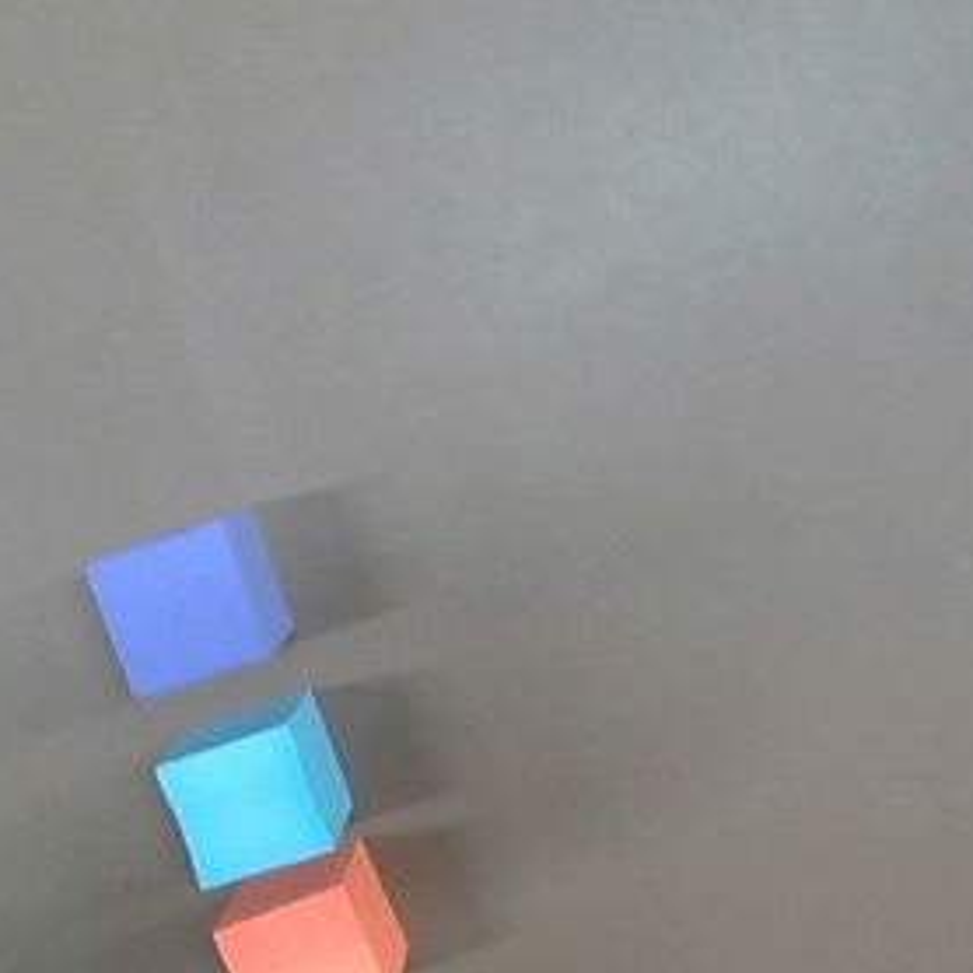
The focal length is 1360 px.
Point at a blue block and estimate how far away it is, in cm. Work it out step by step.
Location: (253, 785)
Endpoints: (176, 818), (338, 764)
Size in pixels = √((338 − 176)² + (818 − 764)²) = 171 px
Real size ≈ 7.3 cm
Distance = focal length × real size / size in pixels = 1360 × 7.3 / 171 = 58.1 cm
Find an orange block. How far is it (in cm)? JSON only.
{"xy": [309, 936], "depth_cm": 58.6}
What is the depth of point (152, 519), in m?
0.606
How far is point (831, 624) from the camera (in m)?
0.626
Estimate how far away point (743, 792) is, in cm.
64.1
